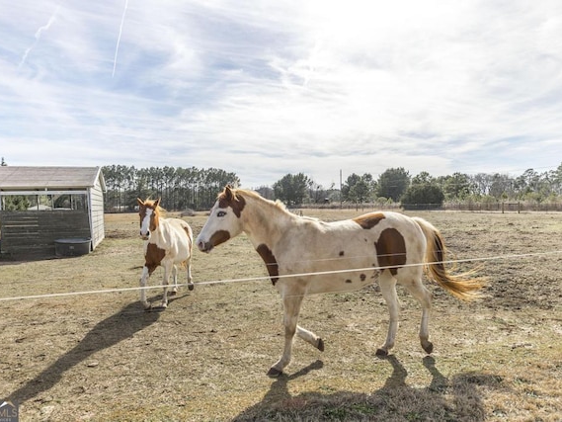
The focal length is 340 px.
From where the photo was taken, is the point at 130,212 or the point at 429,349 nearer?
the point at 429,349

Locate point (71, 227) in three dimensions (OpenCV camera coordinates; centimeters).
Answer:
(-953, 77, 1512)

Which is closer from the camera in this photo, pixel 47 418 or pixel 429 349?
pixel 47 418

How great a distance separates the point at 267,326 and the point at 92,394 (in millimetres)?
2639

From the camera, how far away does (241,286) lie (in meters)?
8.17

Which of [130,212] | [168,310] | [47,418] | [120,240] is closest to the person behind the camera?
[47,418]

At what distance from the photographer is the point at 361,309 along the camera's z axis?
628cm

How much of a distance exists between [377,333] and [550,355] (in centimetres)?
204

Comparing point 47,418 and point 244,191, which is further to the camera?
point 244,191

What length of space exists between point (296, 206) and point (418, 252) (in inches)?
2125

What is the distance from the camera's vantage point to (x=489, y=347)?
4.55m

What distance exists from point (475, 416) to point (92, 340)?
5.03 metres

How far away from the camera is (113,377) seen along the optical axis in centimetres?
396

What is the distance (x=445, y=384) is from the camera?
357 cm

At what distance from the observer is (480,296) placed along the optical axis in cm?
642

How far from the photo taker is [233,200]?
419 cm

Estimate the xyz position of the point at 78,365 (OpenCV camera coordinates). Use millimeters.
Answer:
(-2603, 1982, 4271)

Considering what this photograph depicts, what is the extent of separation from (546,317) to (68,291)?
32.1 feet

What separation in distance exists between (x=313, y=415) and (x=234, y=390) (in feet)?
3.25

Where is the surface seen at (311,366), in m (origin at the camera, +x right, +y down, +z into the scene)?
(0.37, 1.91, 4.17)

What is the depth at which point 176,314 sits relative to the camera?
20.5 ft

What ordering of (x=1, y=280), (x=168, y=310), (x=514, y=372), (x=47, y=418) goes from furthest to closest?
(x=1, y=280), (x=168, y=310), (x=514, y=372), (x=47, y=418)

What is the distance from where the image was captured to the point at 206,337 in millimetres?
5121
